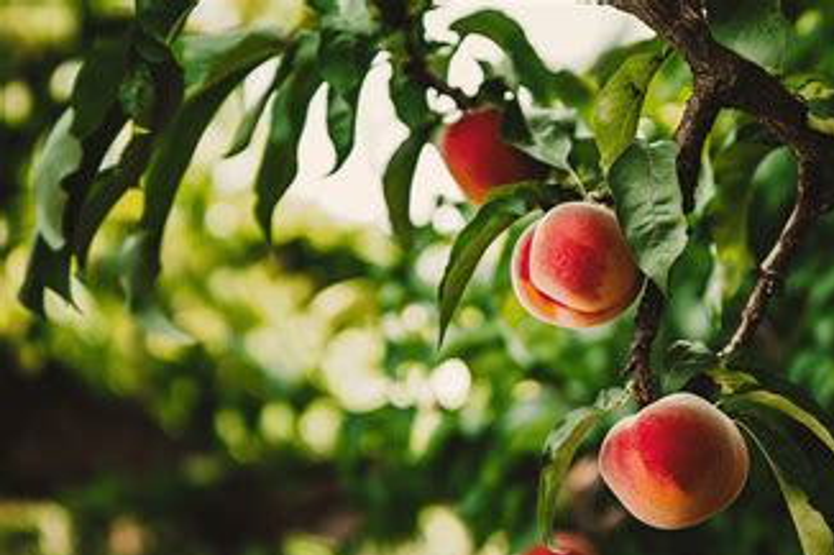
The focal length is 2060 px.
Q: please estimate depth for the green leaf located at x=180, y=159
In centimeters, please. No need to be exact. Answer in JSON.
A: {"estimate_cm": 104}
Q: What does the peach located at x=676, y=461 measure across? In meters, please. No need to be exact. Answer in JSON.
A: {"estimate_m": 0.06}
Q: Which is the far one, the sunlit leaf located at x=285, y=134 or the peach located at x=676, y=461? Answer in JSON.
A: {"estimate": "sunlit leaf"}
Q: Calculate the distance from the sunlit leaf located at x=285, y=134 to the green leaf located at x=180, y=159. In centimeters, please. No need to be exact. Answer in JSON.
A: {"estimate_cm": 6}
